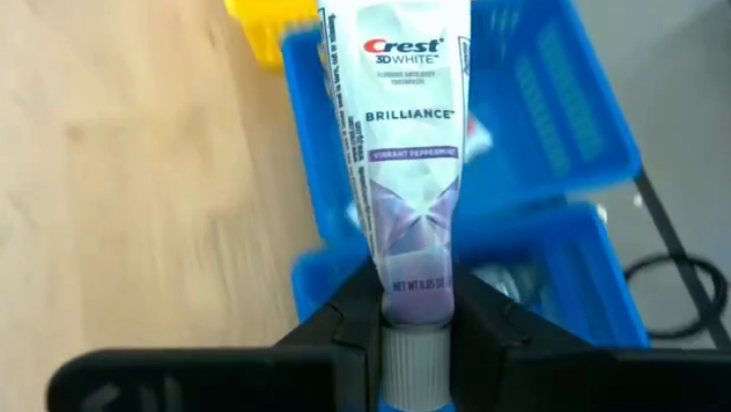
Operator: Estimate how far from the lens the point at (234, 211) is.
a. 3.9 in
b. 17.5 in
c. 37.1 in
d. 8.3 in
Robot: d. 8.3 in
Operator: What's the camera depth reading for the point at (445, 118)?
a. 1.4 in
b. 2.7 in
c. 1.9 in
d. 1.0 in
Robot: b. 2.7 in
Operator: Could you estimate how far the point at (603, 309) is from the camera?
a. 0.9 in
b. 3.7 in
c. 1.8 in
d. 7.4 in
Robot: d. 7.4 in
Operator: The point at (54, 155) and the point at (234, 211): distance?
a. 3.9 in
b. 1.7 in
c. 1.1 in
d. 2.6 in
Robot: a. 3.9 in
Operator: what depth is the point at (130, 188) at
a. 29.0 in
b. 8.0 in
c. 15.3 in
Robot: b. 8.0 in
Operator: Which is closer to where the photo was taken from, the point at (418, 223) or the point at (112, 213)?
a. the point at (112, 213)
b. the point at (418, 223)
Robot: b. the point at (418, 223)
Operator: Distance of the point at (54, 155) from the lens?
a. 8.0 in
b. 2.2 in
c. 4.2 in
d. 15.2 in
Robot: a. 8.0 in
